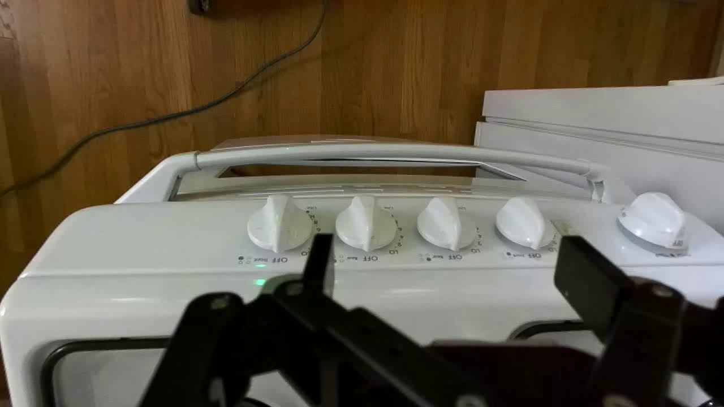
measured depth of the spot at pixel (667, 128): 0.592 m
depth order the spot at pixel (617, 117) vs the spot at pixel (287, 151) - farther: The spot at pixel (617, 117)
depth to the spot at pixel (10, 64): 1.041 m
